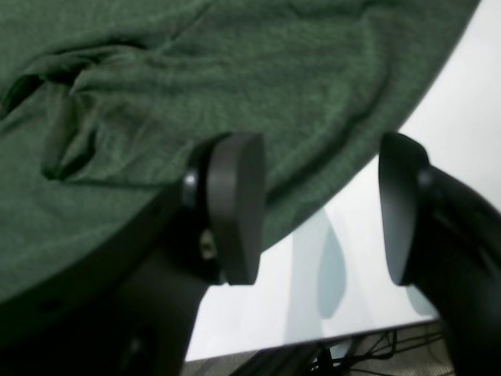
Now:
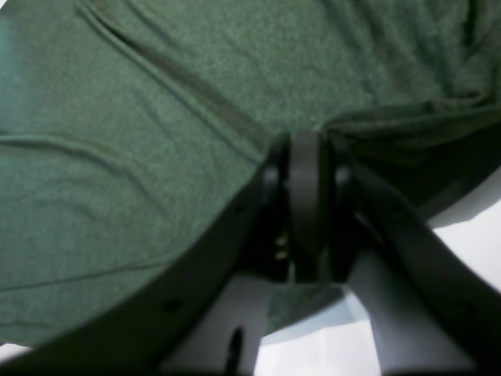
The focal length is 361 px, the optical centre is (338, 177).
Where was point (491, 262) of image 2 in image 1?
[486, 180]
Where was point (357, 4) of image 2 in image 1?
out of view
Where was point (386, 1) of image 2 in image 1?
out of view
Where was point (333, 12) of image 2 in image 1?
out of view
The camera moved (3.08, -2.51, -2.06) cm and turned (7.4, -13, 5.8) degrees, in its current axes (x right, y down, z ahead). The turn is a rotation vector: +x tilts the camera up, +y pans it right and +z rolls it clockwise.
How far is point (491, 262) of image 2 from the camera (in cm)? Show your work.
Match in image 1: (486, 180)
Lens distortion: small
With the camera's turn undone = (486, 180) rotated by (-7.4, 13, -5.8) degrees = (597, 209)
Shift in x = 597 − 491 = 106 px
Pixels from centre = 597 − 338 = 259 px
Depth = (focal length × move right − pixels from centre × move ahead) ÷ shift = (361 × 3.08 − 259 × (-2.06)) ÷ 106 = (1111.88 − (-533.54)) ÷ 106 = 1645.42 ÷ 106 = 15.5 cm
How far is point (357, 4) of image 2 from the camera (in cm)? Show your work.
Match in image 1: out of view, so can't triangulate
Depth ≈ 20.2 cm
